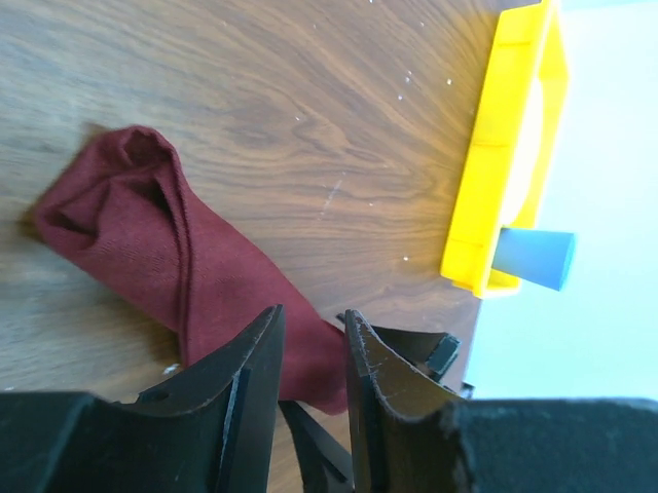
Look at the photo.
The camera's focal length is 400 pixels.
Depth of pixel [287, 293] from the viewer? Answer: Looking through the camera, pixel [287, 293] is about 9.5 inches away.
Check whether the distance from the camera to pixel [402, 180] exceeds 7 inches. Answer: yes
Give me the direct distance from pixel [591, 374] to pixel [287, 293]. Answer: The segment joining pixel [591, 374] and pixel [287, 293] has a length of 27.2 inches.
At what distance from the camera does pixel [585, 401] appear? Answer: The picture puts pixel [585, 401] at a depth of 1.3 inches.
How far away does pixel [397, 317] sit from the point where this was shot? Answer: Relative to the camera, pixel [397, 317] sits at a depth of 17.7 inches.
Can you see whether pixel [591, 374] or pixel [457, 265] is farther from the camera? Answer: Of pixel [591, 374] and pixel [457, 265], the camera is farther from pixel [591, 374].
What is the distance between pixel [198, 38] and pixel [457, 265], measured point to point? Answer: The distance from pixel [198, 38] to pixel [457, 265] is 15.8 inches.
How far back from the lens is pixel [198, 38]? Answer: Pixel [198, 38] appears at a camera distance of 7.5 inches.
